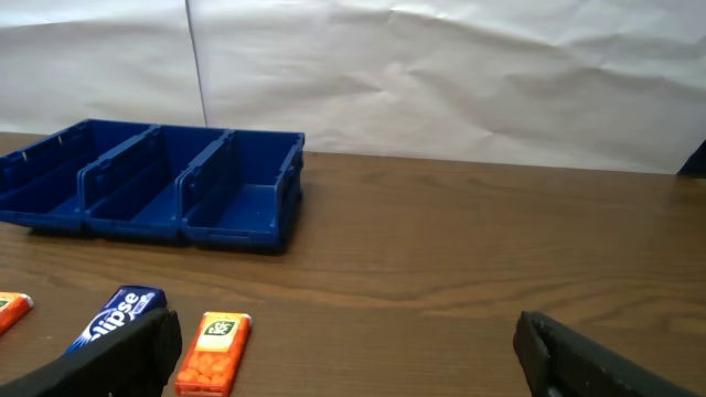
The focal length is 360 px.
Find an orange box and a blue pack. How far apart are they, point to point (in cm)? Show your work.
Orange box: pixel (210, 365), depth ≈ 25.2 cm
Blue pack: pixel (136, 299), depth ≈ 28.6 cm
Offset across the image ≈ 8.2 cm
Depth offset = 28.6 − 25.2 = 3.4 cm
Total distance = √(offset across the image² + depth offset²) = √(8.2² + 3.4²) = 8.9 cm
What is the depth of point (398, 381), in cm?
26.5
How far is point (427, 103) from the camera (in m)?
0.564
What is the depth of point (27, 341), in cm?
27.9
